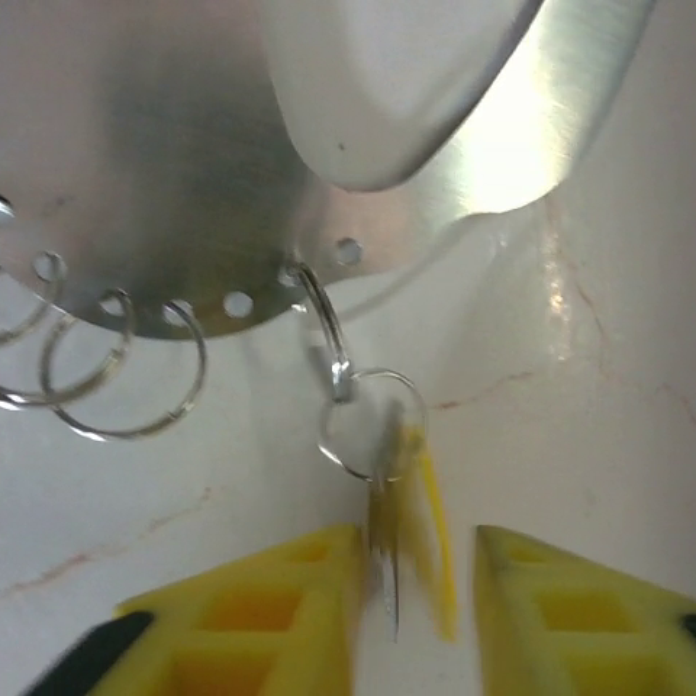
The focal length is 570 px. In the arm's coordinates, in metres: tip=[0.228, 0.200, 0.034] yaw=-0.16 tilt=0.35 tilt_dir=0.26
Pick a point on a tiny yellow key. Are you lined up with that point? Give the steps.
Tiny yellow key: at (440, 524)
Where the gripper would land: (384, 485)
Offset right in the picture ≈ 0.012 m
Offset up in the picture ≈ -0.011 m
Picture right, in the arm's axes = (cos(yaw), sin(yaw)) = (cos(-0.16), sin(-0.16)) = (0.987, -0.159)
Picture up, in the arm's axes = (-sin(yaw), cos(yaw)) = (0.159, 0.987)
Move = offset right × picture right + offset up × picture up = 0.012 × (0.987, -0.159) + (-0.011) × (0.159, 0.987) = (0.010, -0.013) m
New position = tip + move = (0.228, 0.200) + (0.010, -0.013) = (0.238, 0.187) m
Length of the move = √(0.010² + (-0.013)²) = 0.016 m
Lined up (within 0.02 m)? 0.016 < 0.02, so yes
